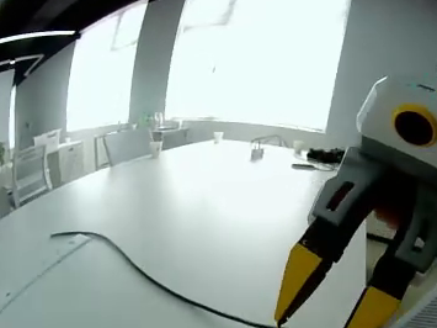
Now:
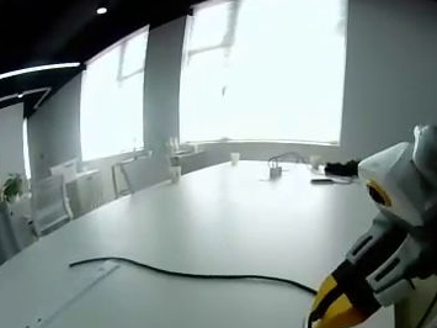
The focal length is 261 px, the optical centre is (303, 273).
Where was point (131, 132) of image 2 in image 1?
[117, 104]
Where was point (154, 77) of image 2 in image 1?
[147, 49]
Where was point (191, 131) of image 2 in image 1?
[177, 107]
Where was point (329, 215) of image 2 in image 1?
[307, 200]
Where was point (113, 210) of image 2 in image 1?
[91, 182]
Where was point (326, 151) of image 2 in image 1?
[311, 137]
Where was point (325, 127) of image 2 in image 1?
[312, 113]
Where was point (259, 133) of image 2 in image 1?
[245, 114]
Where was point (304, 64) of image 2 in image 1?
[299, 49]
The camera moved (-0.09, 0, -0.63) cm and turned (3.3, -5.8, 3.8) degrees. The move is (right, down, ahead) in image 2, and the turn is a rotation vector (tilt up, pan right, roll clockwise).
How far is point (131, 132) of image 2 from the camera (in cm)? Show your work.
Same point in image 1: (117, 104)
Lens distortion: too large to triangulate
Depth ~ 268.4 cm
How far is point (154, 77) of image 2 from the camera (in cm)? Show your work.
Same point in image 1: (147, 49)
Lens distortion: too large to triangulate
Depth ~ 224.0 cm
